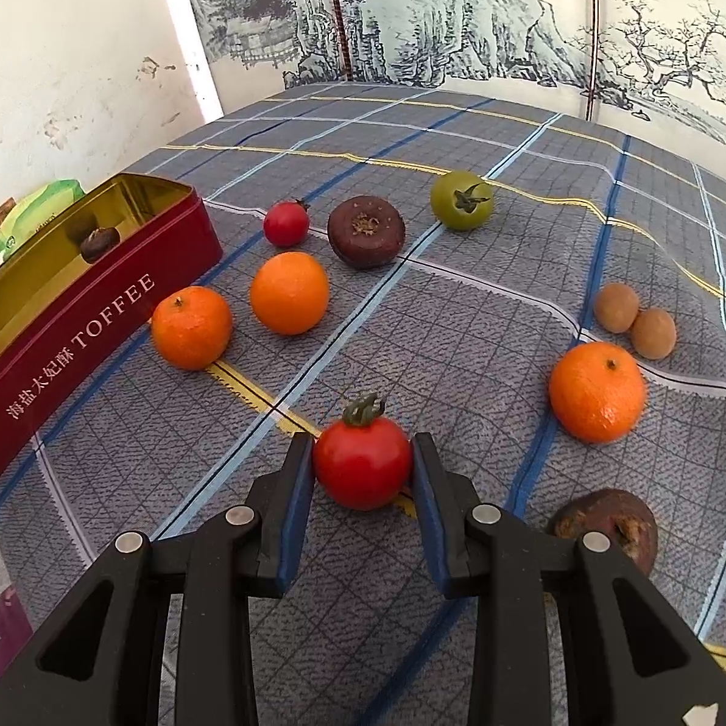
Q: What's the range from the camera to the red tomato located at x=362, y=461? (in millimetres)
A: 101 mm.
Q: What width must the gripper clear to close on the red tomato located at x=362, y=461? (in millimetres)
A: 29 mm.
